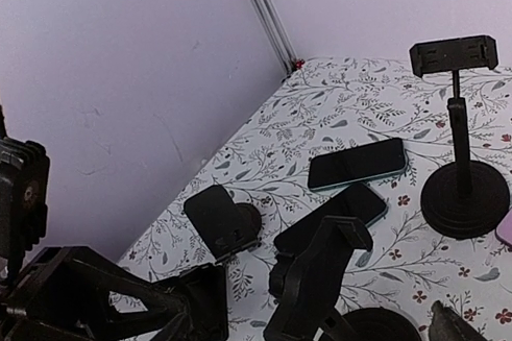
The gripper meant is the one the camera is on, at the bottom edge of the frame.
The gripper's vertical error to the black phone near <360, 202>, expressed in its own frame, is 0.17 meters down.
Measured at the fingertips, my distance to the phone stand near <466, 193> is 0.35 meters.
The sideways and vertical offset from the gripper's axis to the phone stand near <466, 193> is 0.18 meters right and 0.12 meters down.
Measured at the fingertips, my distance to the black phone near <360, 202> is 0.37 meters.
